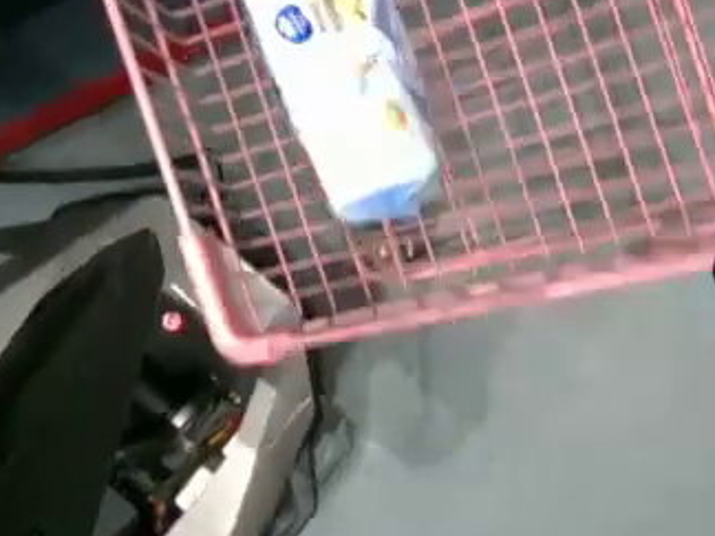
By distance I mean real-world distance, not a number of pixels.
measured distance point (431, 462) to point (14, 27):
919 mm
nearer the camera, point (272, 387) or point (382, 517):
Point (272, 387)
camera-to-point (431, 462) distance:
1115 mm
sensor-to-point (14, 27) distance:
1109 mm
